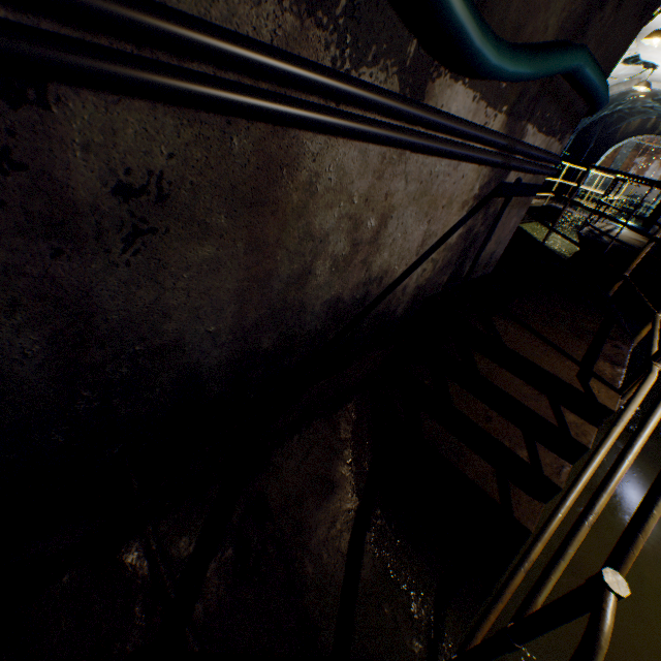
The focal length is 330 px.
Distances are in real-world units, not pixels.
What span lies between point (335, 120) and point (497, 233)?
255 centimetres

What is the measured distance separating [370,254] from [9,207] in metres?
1.41

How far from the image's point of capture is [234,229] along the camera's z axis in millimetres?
1122

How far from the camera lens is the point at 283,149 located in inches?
42.3

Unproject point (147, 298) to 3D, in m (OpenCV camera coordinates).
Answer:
(-0.58, -0.10, 1.04)

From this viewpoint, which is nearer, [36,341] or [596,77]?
[36,341]

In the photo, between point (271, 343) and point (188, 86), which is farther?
point (271, 343)

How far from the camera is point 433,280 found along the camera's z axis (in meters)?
2.62

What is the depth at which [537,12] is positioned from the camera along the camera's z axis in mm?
1555

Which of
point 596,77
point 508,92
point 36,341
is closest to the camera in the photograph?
point 36,341

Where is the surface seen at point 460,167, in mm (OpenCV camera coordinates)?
(751, -943, 1915)

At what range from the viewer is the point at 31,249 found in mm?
776

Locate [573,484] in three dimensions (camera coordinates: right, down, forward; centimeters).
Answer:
(126, 80, 171)

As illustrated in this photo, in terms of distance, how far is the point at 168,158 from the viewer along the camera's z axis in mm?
864

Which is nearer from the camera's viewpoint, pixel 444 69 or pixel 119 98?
pixel 119 98

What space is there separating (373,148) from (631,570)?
3179 millimetres

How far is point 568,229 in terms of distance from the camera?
1442 cm

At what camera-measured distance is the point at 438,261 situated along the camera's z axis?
97.7 inches

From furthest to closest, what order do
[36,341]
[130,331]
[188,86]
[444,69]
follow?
[444,69], [130,331], [36,341], [188,86]

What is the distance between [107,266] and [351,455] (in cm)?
169

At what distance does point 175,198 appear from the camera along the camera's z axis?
3.06 ft

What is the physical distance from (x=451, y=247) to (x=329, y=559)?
218cm

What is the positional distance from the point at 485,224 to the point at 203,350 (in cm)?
246
